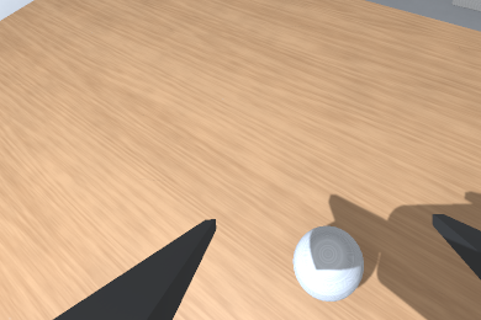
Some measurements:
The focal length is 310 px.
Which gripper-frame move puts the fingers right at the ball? 0.3 in right, then 1.9 in down, then 1.8 in forward
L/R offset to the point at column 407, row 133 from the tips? 3.6 in right
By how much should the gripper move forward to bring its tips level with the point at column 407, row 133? 6.2 in
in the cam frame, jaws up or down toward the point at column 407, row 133 up
